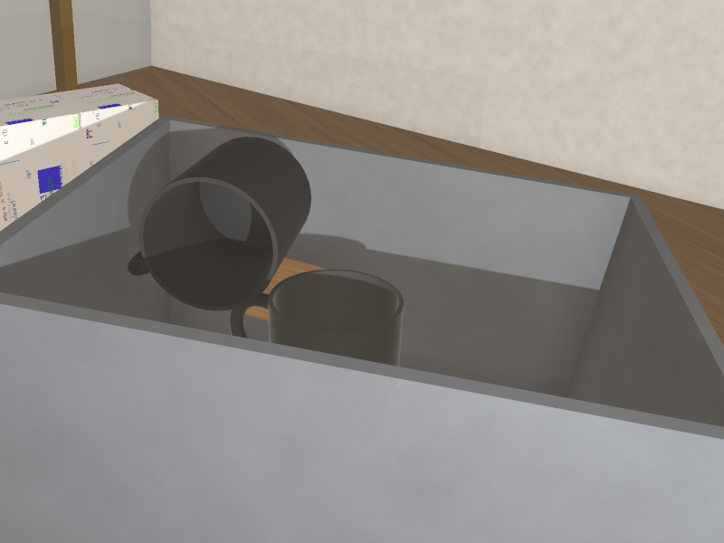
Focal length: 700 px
**Question:** What's the distance to the mug at [222, 227] from the camera position? [meters] Format: JSON
**Answer:** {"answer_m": 0.559}

**Question:** Along the camera's optical axis, how much farther is the surface at [499, 361] than the surface at [357, 331]? [meters] Format: JSON
**Answer:** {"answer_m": 0.235}

**Question:** For the surface at [58, 486] and the surface at [227, 308], whose distance to the camera is larger? Format: JSON
**Answer:** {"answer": "surface at [227, 308]"}

**Question:** whats closer to the camera the surface at [275, 281] or the surface at [374, 358]
Format: JSON
**Answer:** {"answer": "surface at [374, 358]"}

**Question:** distance camera the surface at [352, 173]
[meters] Format: JSON
**Answer:** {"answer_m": 0.586}

